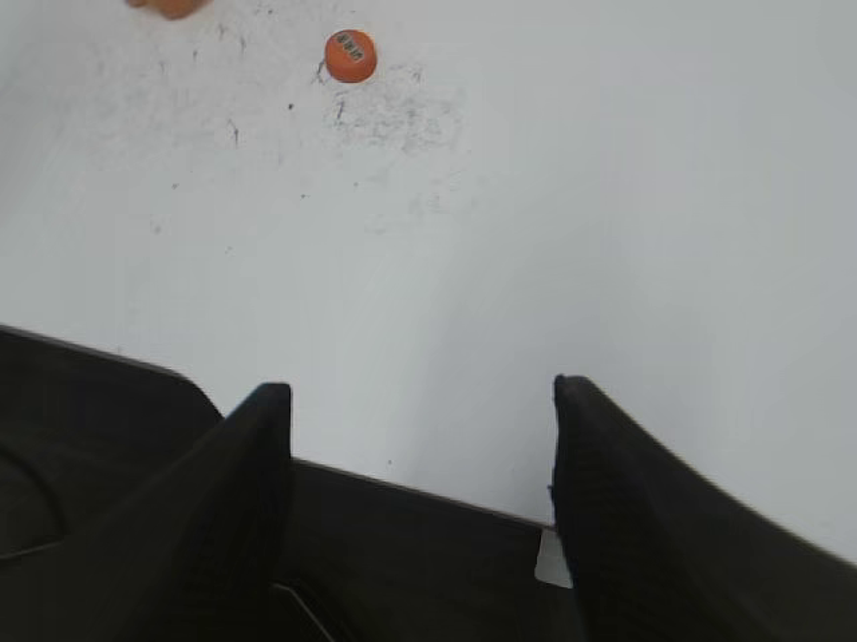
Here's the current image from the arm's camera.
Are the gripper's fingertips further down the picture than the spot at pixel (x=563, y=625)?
No
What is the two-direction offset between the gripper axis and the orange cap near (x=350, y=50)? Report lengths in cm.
3.7 centimetres left, 4.6 centimetres up
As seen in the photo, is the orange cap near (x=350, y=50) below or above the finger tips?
Above
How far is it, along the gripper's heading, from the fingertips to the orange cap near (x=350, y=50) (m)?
About 0.302 metres
